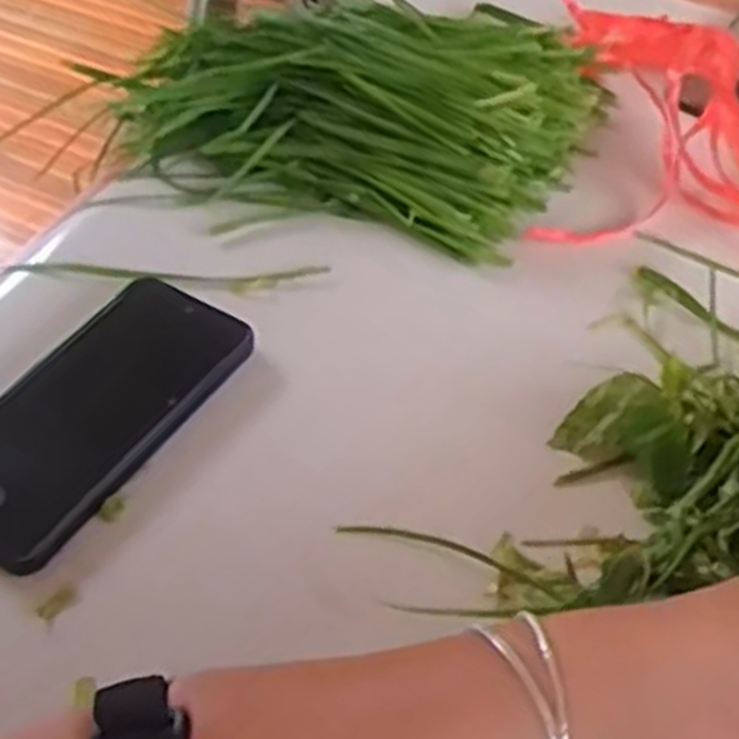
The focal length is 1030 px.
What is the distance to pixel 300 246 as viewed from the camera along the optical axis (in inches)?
22.57

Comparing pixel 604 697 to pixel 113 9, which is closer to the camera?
pixel 604 697

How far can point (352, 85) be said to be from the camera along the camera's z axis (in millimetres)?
591

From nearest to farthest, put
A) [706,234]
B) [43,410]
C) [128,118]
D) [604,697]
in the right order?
[604,697] < [43,410] < [706,234] < [128,118]

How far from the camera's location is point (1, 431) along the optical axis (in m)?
0.47

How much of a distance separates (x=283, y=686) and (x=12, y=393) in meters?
0.25

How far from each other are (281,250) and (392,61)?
13.0cm

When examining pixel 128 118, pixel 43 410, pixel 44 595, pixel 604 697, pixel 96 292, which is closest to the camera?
pixel 604 697

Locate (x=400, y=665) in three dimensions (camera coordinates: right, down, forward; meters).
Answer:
(0.009, 0.090, 0.309)

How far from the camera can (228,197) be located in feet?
1.95

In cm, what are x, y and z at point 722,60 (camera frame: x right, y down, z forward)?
(22.5, -19.7, 65.4)

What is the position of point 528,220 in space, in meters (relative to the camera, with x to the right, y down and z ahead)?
(0.091, -0.085, 0.588)

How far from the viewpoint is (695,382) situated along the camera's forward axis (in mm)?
463

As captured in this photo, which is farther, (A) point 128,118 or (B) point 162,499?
(A) point 128,118

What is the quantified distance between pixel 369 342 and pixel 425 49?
199 mm

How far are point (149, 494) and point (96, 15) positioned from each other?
1774 millimetres

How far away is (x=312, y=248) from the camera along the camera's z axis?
1.874ft

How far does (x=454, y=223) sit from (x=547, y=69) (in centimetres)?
12.3

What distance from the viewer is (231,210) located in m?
0.59

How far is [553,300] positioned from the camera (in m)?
0.55

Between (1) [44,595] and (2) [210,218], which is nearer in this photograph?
(1) [44,595]

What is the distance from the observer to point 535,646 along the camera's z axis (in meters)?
0.31

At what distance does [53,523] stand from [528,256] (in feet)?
0.95
